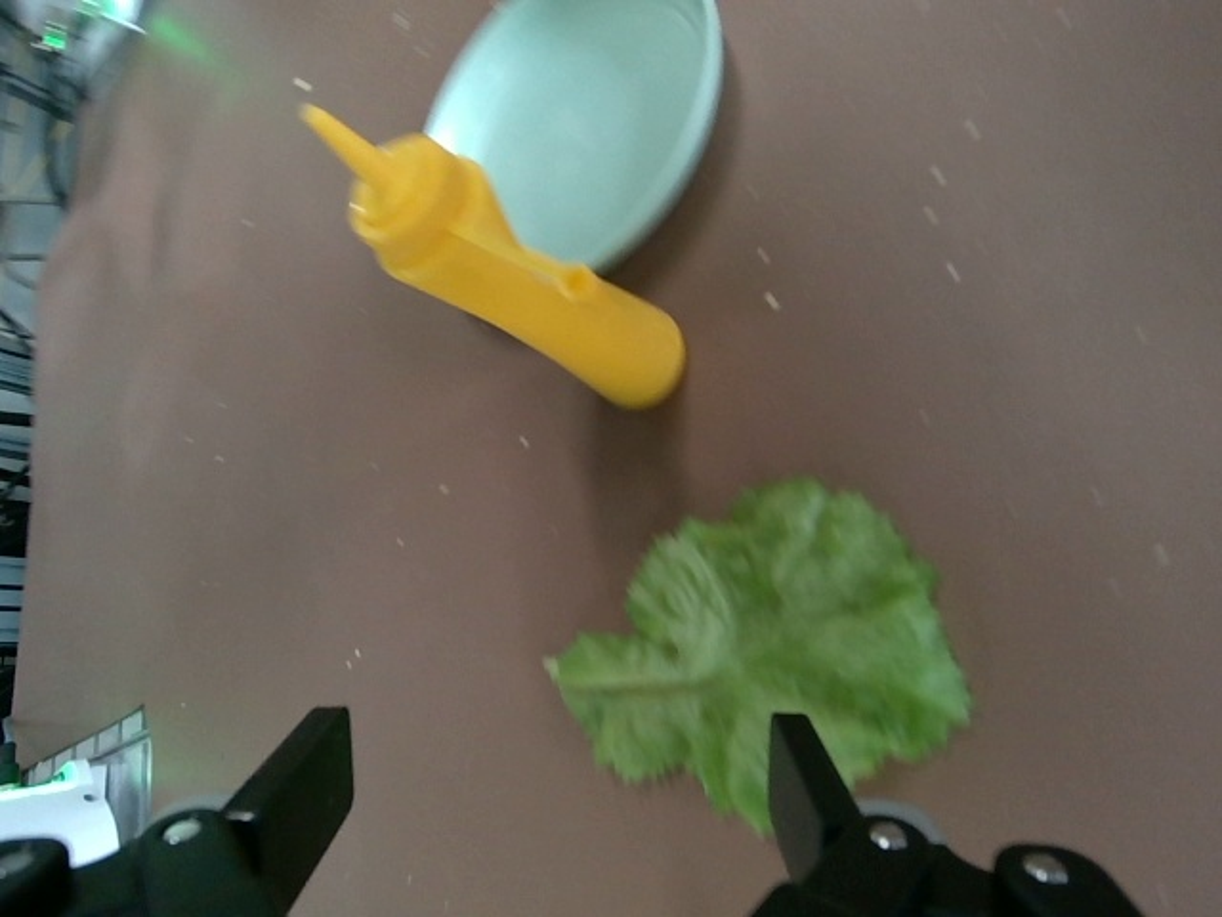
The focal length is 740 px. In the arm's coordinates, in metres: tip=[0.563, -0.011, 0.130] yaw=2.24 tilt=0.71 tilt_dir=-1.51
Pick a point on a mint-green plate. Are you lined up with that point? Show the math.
Mint-green plate: at (579, 100)
Spot straight below the gripper: (788, 702)
Gap right in the image ≈ -0.095 m
Gap up in the image ≈ 0.310 m
Image right, in the arm's axes = (cos(yaw), sin(yaw)) = (cos(2.24), sin(2.24)) = (-0.620, 0.784)
Image up, in the arm's axes = (-sin(yaw), cos(yaw)) = (-0.784, -0.620)
Move = gap right × image right + gap up × image up = -0.095 × (-0.620, 0.784) + 0.310 × (-0.784, -0.620) = (-0.184, -0.267) m
Goal = tip + move = (0.563, -0.011) + (-0.184, -0.267) = (0.379, -0.278) m
Distance to move = √((-0.184)² + (-0.267)²) = 0.324 m
Lined up (within 0.02 m)? 0.324 ≥ 0.02, so no
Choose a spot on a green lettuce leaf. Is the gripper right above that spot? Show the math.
Green lettuce leaf: at (791, 606)
Spot straight below the gripper: (788, 702)
Gap right in the image ≈ 0.004 m
Gap up in the image ≈ 0.034 m
Image right, in the arm's axes = (cos(yaw), sin(yaw)) = (cos(2.24), sin(2.24)) = (-0.620, 0.784)
Image up, in the arm's axes = (-sin(yaw), cos(yaw)) = (-0.784, -0.620)
Move = gap right × image right + gap up × image up = 0.004 × (-0.620, 0.784) + 0.034 × (-0.784, -0.620) = (-0.029, -0.018) m
Goal = tip + move = (0.563, -0.011) + (-0.029, -0.018) = (0.534, -0.029) m
Distance to move = √((-0.029)² + (-0.018)²) = 0.034 m
Lined up (within 0.02 m)? 0.034 ≥ 0.02, so no
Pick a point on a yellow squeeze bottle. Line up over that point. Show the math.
Yellow squeeze bottle: at (426, 211)
Spot straight below the gripper: (788, 702)
Gap right in the image ≈ -0.043 m
Gap up in the image ≈ 0.142 m
Image right, in the arm's axes = (cos(yaw), sin(yaw)) = (cos(2.24), sin(2.24)) = (-0.620, 0.784)
Image up, in the arm's axes = (-sin(yaw), cos(yaw)) = (-0.784, -0.620)
Move = gap right × image right + gap up × image up = -0.043 × (-0.620, 0.784) + 0.142 × (-0.784, -0.620) = (-0.085, -0.122) m
Goal = tip + move = (0.563, -0.011) + (-0.085, -0.122) = (0.478, -0.133) m
Distance to move = √((-0.085)² + (-0.122)²) = 0.149 m
Already lined up (within 0.02 m)? 0.149 ≥ 0.02, so no
